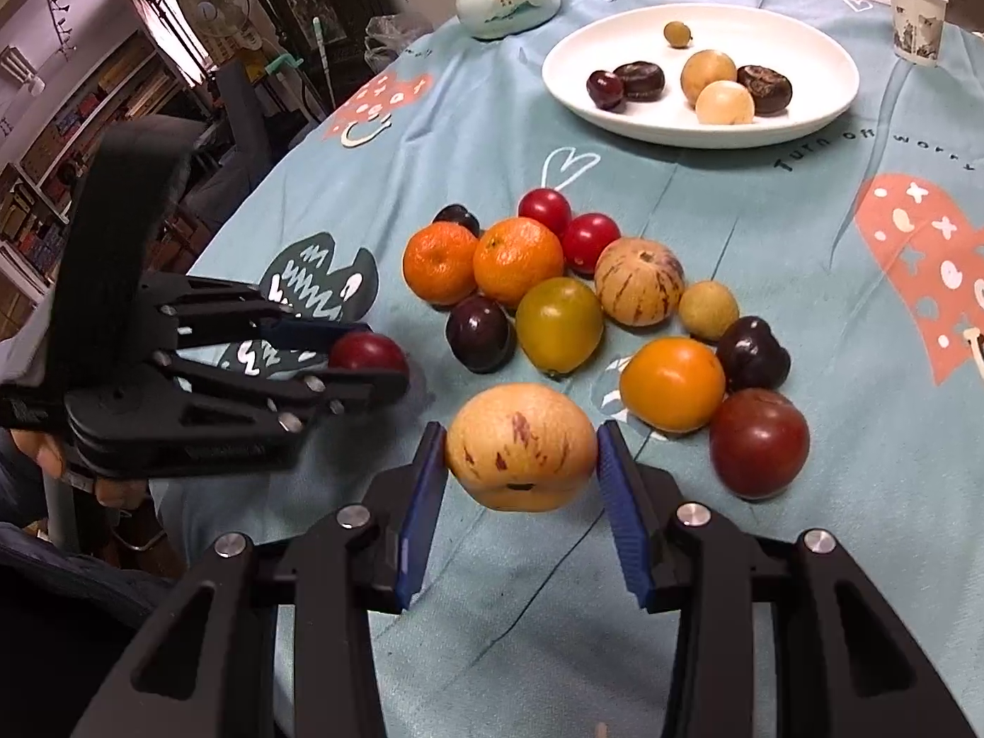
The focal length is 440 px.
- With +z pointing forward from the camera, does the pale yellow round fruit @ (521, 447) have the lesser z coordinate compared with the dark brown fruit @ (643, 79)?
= yes
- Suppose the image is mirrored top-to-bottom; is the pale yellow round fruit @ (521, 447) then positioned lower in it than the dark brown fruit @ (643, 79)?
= no
